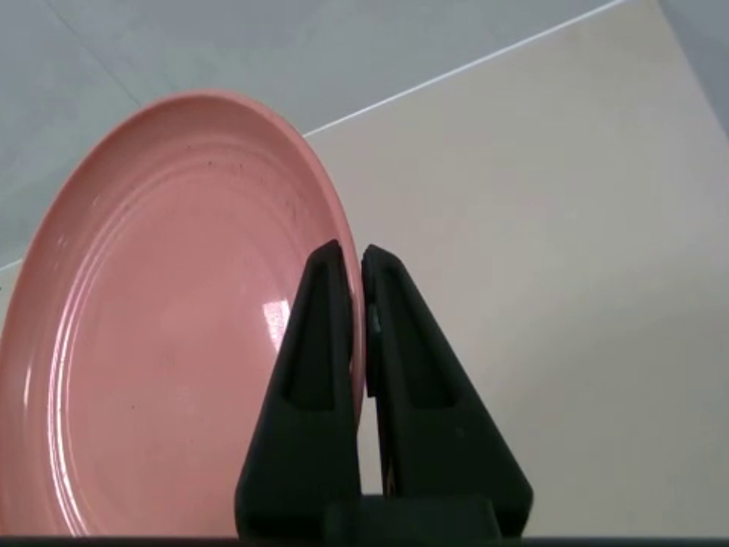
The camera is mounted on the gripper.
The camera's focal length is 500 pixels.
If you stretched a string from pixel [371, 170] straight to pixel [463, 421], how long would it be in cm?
48.6

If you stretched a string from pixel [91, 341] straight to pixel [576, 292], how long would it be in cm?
27.9

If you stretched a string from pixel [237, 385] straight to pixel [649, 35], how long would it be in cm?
48.8

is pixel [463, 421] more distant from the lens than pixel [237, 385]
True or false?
false

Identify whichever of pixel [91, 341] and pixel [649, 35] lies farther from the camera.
pixel [649, 35]

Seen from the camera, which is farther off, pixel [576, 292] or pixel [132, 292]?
pixel [576, 292]

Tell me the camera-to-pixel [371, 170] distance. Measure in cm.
54.2

